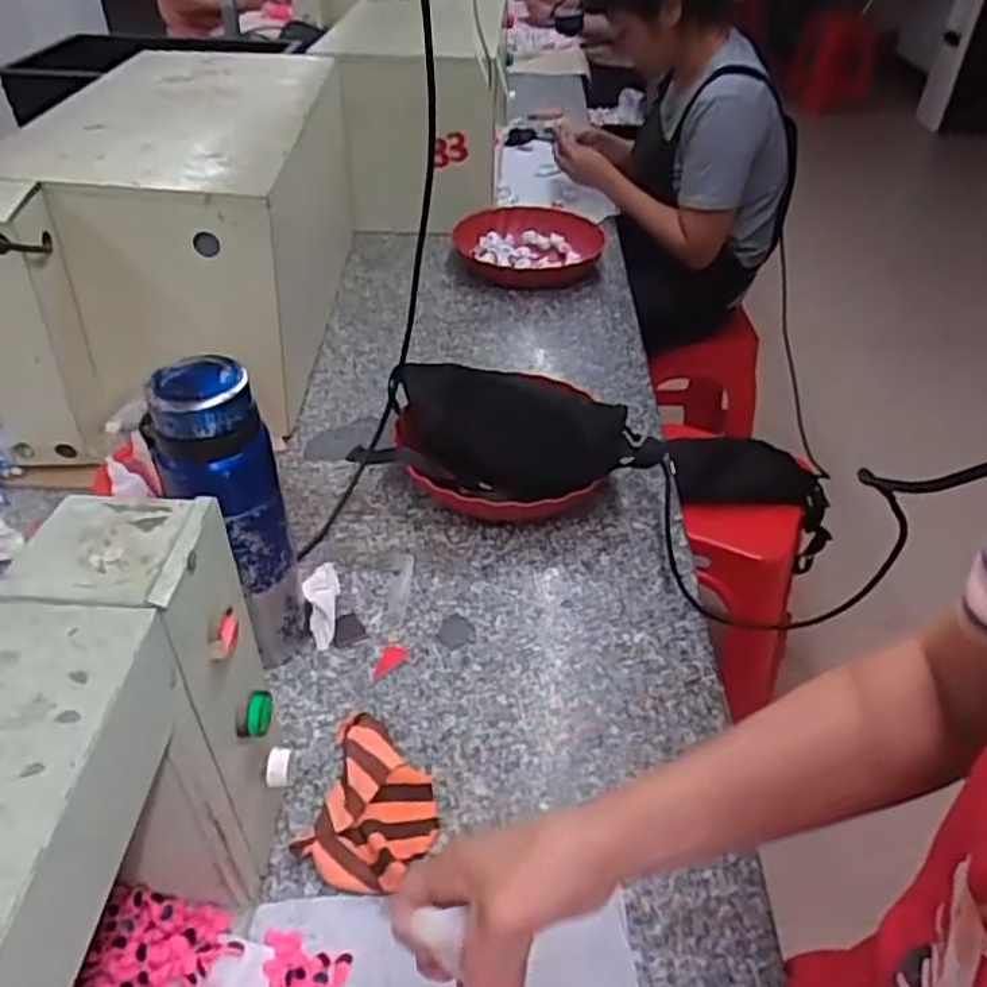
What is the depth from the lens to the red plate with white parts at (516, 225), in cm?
132.5
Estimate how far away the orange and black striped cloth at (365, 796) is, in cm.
59.4
